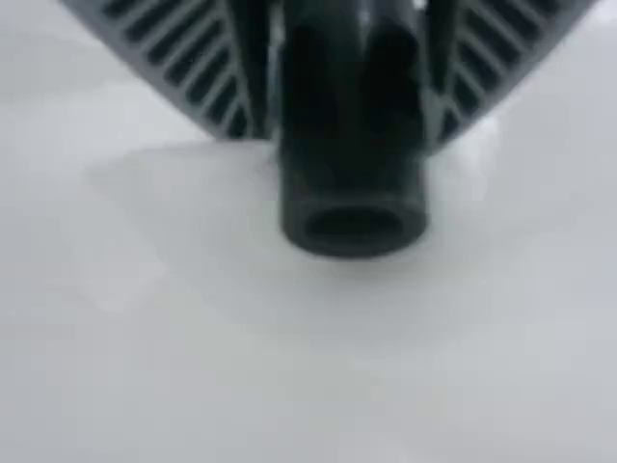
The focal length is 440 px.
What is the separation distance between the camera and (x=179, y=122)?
122mm

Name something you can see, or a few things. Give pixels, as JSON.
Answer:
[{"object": "black sleeve", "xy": [352, 183]}]
